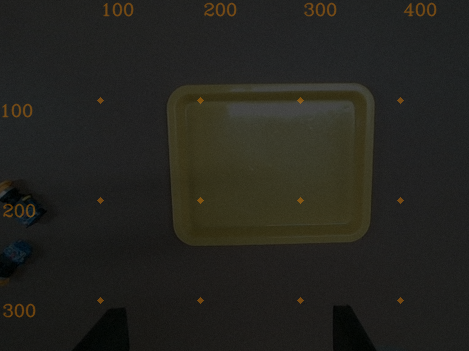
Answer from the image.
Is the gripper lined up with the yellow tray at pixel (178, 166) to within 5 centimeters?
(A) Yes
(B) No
B
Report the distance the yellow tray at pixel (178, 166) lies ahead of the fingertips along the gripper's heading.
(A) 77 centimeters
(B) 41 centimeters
B
